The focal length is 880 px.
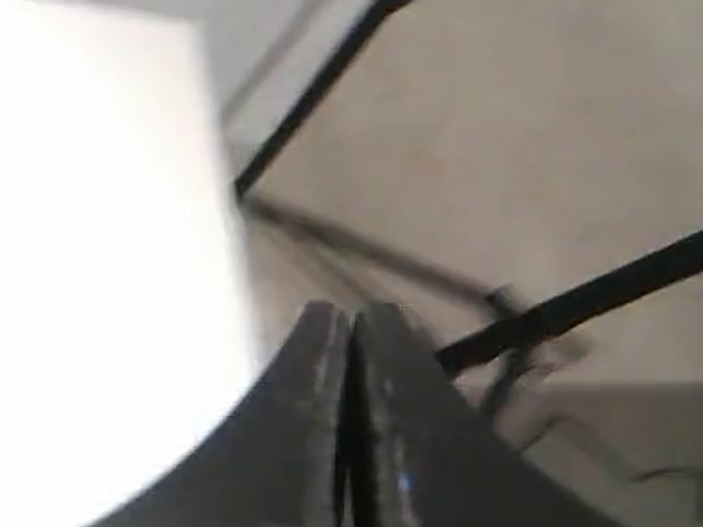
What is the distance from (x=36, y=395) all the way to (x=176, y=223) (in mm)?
131

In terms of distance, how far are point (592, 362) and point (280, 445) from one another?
5.809ft

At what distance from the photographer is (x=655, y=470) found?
174.3cm

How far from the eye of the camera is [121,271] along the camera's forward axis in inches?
19.61

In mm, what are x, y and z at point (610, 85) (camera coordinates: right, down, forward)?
(661, -455, 2236)

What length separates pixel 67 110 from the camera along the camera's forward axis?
0.522 meters

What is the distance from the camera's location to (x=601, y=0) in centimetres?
235.5

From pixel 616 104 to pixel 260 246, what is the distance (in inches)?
45.20

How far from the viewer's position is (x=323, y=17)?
3.037 feet

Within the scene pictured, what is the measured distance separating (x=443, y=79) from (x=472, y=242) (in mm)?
396

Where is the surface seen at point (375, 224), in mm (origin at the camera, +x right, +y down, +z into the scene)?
(46, -74, 1697)

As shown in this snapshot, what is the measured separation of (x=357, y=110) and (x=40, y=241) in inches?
53.05

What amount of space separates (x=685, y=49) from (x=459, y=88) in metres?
0.870

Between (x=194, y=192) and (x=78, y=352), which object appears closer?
(x=78, y=352)

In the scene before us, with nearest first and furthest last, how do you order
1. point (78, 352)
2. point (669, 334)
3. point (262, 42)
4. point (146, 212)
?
1. point (78, 352)
2. point (146, 212)
3. point (262, 42)
4. point (669, 334)

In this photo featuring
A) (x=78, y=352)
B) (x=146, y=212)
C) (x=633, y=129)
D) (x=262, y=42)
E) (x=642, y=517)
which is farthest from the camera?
(x=633, y=129)

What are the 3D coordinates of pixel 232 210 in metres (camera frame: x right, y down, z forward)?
(-0.078, -0.034, 0.575)

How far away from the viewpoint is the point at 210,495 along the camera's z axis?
0.072 metres

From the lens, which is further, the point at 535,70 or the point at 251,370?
the point at 535,70

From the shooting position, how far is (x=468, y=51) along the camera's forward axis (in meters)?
2.033

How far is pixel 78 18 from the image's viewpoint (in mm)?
555

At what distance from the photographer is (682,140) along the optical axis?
2283 millimetres

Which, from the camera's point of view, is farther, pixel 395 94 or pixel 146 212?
pixel 395 94
